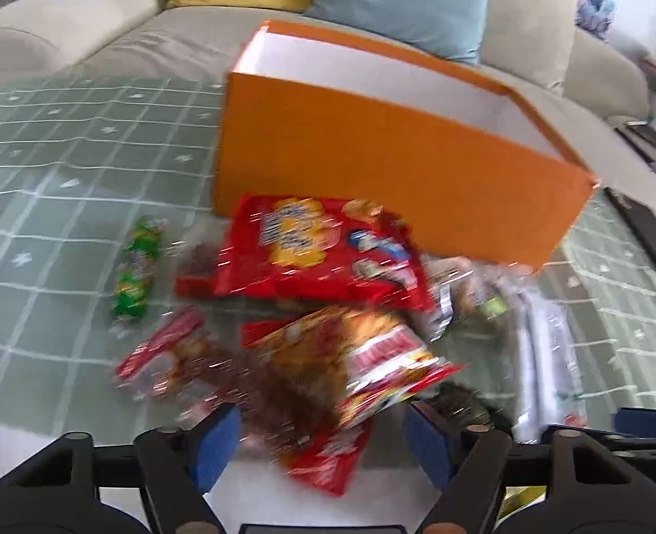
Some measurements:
Input: Which one is deeper in the image, the beige sofa @ 56,18 or the spot at pixel 378,273?
Output: the beige sofa @ 56,18
Input: what's the real distance the spot at pixel 388,203 to the spot at pixel 50,419
Use cm. A rough figure will do. Don't use digits.
Output: twenty-six centimetres
Input: Using depth, how far is the spot at pixel 317,237 from the spot at pixel 254,235, in cm? A rough figure will do. Don't use digits.
Output: four centimetres
